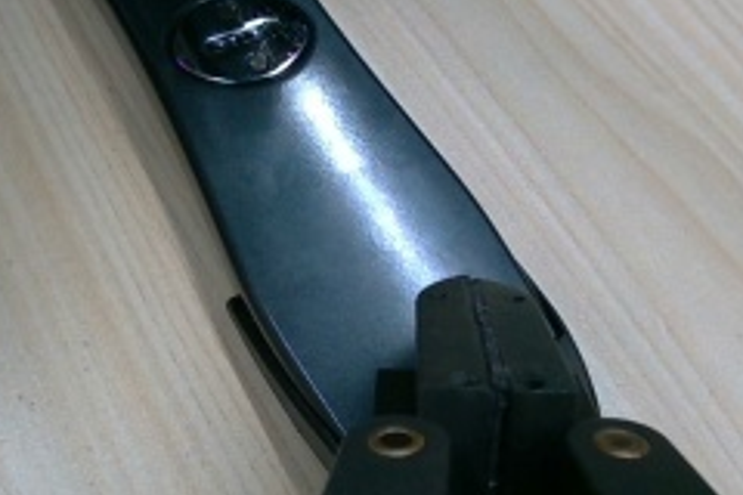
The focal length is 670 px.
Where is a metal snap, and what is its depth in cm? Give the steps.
Location: (239, 32)
Endpoints: (174, 40), (311, 40)
Size in pixels = 311 - 174 = 137 px
Physical size ≈ 2.7 cm
Depth = focal length × physical size / size in pixels = 670 × 2.7 / 137 = 13.2 cm
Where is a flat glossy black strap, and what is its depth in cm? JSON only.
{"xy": [357, 221], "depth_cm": 12.4}
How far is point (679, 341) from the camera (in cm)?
13.9
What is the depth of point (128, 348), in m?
0.122
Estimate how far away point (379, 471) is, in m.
0.067
